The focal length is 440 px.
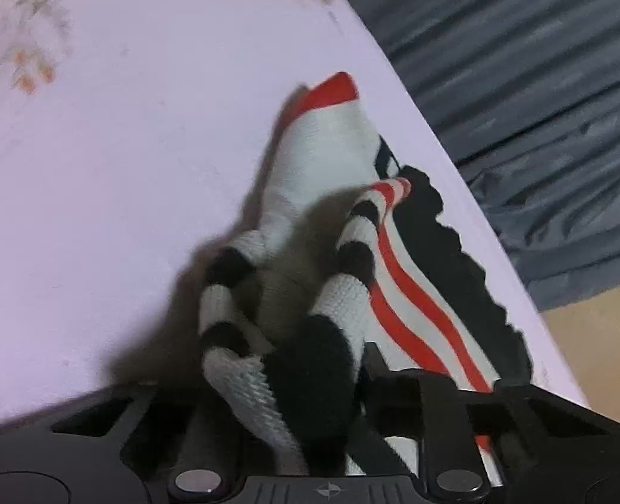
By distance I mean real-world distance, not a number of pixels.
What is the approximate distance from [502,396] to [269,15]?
252 millimetres

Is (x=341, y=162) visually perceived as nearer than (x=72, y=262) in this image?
No

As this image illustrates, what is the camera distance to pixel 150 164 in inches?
5.02

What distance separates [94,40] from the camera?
0.408 feet

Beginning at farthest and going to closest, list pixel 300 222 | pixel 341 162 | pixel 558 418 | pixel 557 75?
pixel 557 75
pixel 341 162
pixel 300 222
pixel 558 418

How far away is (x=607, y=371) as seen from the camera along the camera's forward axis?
172.2 centimetres

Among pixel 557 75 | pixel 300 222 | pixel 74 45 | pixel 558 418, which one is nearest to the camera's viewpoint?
pixel 558 418

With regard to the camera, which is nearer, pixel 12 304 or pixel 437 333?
pixel 12 304

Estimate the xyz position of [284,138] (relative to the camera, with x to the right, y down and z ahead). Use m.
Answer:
(-0.012, -0.050, 0.191)

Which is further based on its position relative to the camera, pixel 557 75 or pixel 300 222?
pixel 557 75

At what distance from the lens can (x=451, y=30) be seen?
4.151 feet

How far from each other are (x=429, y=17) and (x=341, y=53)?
1.170 metres

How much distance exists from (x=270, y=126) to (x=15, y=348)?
146mm

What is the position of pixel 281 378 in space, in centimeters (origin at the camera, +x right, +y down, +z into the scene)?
(-0.6, 2.5, 8.5)

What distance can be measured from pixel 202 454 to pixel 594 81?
5.275 feet

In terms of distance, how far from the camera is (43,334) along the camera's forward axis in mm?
82

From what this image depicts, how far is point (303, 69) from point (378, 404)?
0.700 feet

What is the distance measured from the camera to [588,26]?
1111 millimetres

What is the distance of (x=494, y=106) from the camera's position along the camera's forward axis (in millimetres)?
1342

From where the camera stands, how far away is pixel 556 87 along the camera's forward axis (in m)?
1.248

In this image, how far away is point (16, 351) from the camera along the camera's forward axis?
0.248 ft

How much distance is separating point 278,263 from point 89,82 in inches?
3.24

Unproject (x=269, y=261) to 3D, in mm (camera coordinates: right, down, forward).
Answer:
(-12, 3, 135)
